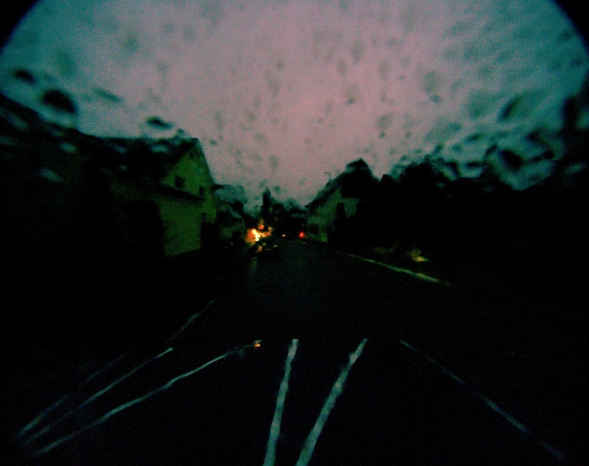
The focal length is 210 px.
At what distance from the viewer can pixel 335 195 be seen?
2534 centimetres

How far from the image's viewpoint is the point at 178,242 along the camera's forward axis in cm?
1060

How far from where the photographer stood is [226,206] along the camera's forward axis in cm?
2502

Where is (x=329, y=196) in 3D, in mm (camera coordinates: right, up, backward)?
(3865, 4408, -23356)

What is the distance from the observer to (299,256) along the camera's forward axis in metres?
14.6

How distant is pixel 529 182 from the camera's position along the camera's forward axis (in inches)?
216

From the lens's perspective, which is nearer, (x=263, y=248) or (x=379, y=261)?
(x=379, y=261)

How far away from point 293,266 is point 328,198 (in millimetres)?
16437

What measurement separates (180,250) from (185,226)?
1.40m

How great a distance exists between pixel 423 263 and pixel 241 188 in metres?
32.5

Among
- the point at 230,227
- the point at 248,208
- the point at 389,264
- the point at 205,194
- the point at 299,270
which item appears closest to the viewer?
the point at 299,270

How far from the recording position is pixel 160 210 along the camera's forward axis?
8.95 m

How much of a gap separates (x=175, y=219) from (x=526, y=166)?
42.7 ft

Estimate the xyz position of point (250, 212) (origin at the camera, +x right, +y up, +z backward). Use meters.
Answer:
(-9.34, 4.70, -42.61)

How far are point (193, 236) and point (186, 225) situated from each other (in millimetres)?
1171

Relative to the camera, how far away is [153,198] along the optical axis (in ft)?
27.7

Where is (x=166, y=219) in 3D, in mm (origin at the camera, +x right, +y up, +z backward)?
(-5931, 737, -9518)

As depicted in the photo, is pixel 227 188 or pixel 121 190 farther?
pixel 227 188

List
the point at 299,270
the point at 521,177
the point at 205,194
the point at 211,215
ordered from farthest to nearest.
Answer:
the point at 211,215 → the point at 205,194 → the point at 299,270 → the point at 521,177

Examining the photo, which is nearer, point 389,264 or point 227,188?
point 389,264

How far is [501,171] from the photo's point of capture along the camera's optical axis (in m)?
15.0

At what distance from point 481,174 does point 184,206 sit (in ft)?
68.3

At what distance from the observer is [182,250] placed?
11.1 meters
